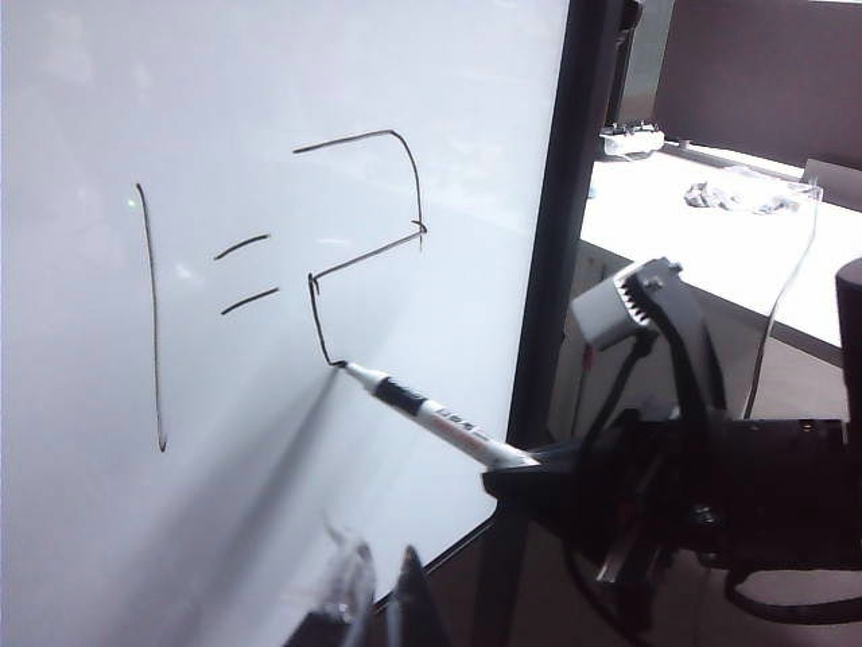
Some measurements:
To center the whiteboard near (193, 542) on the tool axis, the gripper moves 4.9 inches left and 7.1 inches down.
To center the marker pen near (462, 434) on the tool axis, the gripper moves 0.7 inches right and 4.9 inches down.
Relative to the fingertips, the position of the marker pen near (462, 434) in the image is higher.
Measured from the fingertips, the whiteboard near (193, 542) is 10.8 inches away.
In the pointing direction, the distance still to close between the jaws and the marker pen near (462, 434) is 7.4 inches.
